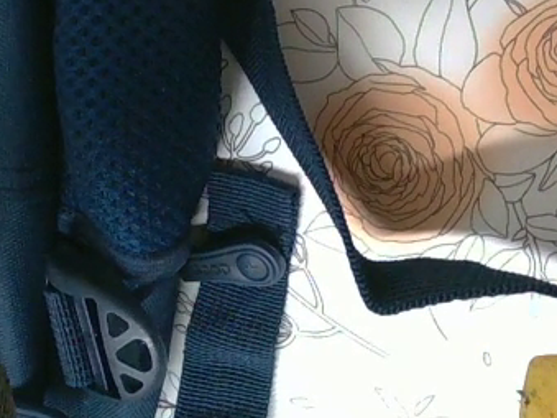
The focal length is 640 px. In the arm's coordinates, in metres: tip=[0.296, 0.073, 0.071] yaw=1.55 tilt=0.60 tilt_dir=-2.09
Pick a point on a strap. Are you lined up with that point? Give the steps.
Strap: at (229, 376)
Spot straight below the gripper: (373, 288)
Gap right in the picture ~ -0.041 m
Gap up in the picture ~ -0.036 m
Picture right, in the arm's axes = (cos(yaw), sin(yaw)) = (cos(1.55), sin(1.55)) = (0.021, 1.000)
Picture up, in the arm's axes = (-sin(yaw), cos(yaw)) = (-1.000, 0.021)
Move = gap right * picture right + gap up * picture up = -0.041 * (0.021, 1.000) + (-0.036) * (-1.000, 0.021) = (0.035, -0.042) m
New position = tip + move = (0.296, 0.073) + (0.035, -0.042) = (0.331, 0.031) m
Distance to move = sqrt(0.035**2 + (-0.042)**2) = 0.055 m
Lined up (within 0.02 m)? 0.055 >= 0.02, so no
